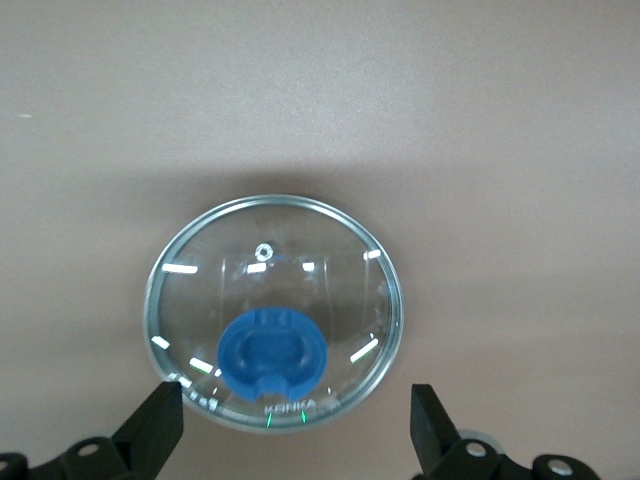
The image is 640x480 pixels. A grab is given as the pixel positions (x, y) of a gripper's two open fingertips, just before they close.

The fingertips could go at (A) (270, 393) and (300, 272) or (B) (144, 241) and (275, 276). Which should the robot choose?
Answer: A

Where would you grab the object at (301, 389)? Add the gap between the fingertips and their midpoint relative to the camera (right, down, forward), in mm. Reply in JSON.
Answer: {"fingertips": [[206, 330], [338, 336]], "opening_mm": 83, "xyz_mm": [-31, 56, 244]}

